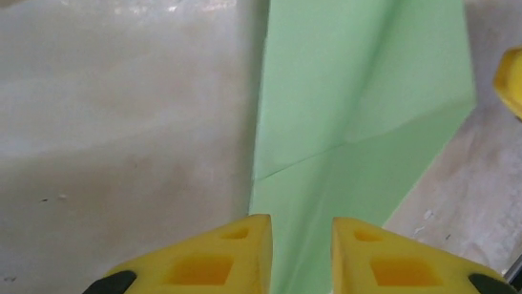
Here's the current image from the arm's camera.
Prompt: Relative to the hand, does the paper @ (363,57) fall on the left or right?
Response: right

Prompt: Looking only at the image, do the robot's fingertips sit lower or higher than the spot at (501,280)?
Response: higher

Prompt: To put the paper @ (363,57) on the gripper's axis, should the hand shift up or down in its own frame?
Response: up

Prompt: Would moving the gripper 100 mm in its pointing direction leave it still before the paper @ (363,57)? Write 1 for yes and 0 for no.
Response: 0

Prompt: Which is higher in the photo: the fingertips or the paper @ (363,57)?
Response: the paper @ (363,57)

